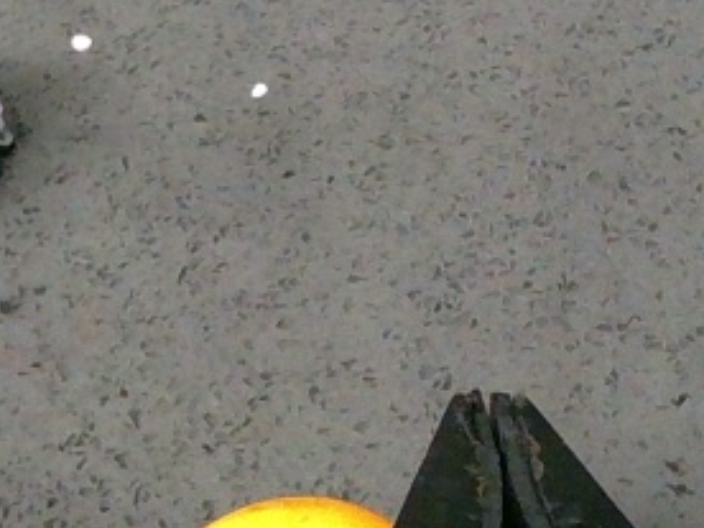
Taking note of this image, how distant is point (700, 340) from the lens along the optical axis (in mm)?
206

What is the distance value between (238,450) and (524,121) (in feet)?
0.34

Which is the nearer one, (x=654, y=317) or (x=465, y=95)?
(x=654, y=317)

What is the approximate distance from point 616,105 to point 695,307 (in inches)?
2.27

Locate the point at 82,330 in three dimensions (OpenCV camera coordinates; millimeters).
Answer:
(-59, 14, 226)

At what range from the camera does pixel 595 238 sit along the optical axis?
22.3 centimetres

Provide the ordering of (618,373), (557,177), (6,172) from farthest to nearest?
(6,172), (557,177), (618,373)

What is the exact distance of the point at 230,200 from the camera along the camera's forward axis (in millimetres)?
242

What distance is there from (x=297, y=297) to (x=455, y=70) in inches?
2.95

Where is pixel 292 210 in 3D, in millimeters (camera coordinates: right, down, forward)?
(-14, -13, 237)

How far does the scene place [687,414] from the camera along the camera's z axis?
0.20 metres

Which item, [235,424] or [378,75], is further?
[378,75]

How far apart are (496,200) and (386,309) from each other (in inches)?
1.47

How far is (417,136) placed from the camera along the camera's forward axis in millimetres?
245

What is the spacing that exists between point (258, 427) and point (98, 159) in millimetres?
87

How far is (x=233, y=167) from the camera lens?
24.7 centimetres

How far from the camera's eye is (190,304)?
227 mm

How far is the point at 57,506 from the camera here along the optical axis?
20.4cm

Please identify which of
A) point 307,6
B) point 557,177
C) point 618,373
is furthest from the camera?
point 307,6

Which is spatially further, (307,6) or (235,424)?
(307,6)

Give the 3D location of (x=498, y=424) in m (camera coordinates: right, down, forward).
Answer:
(0.013, 0.014, 0.093)

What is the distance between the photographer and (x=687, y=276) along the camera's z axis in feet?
0.70

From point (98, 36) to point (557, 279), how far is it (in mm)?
145
